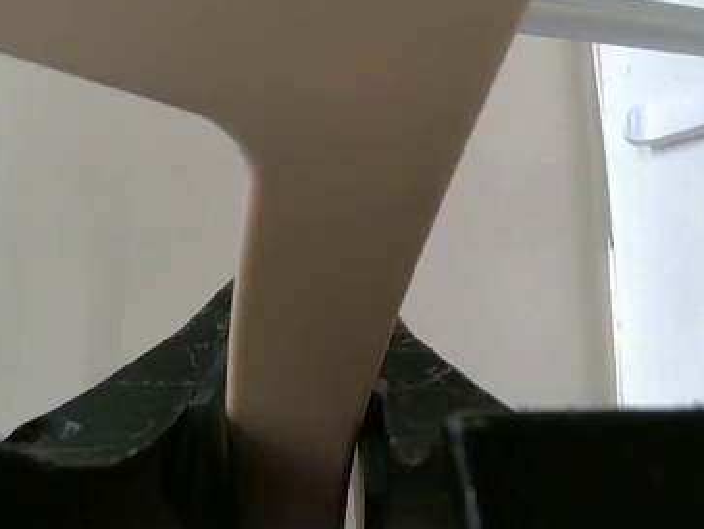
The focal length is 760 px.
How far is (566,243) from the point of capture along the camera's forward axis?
2.140 ft

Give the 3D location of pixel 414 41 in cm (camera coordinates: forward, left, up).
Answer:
(5.5, -0.5, 1.7)

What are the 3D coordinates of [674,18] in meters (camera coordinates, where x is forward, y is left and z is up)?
(0.358, -0.156, 0.119)

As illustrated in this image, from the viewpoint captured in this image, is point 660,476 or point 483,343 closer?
point 660,476

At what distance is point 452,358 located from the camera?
1.984 feet

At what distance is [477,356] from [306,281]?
21.81 inches

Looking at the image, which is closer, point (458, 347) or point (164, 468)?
point (164, 468)

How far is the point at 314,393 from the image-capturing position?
8.3cm

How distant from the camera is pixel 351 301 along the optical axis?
0.073 m

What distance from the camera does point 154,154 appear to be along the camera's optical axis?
1.802 feet

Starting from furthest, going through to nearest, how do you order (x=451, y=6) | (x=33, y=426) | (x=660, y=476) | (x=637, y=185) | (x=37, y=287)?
(x=637, y=185) > (x=37, y=287) > (x=33, y=426) > (x=451, y=6) > (x=660, y=476)

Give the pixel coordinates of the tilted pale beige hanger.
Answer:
(345, 24)

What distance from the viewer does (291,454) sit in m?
0.090

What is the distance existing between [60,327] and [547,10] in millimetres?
378

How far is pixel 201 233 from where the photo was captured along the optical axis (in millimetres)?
552

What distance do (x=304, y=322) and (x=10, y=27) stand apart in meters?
0.038

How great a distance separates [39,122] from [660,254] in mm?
471

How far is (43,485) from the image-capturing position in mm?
43
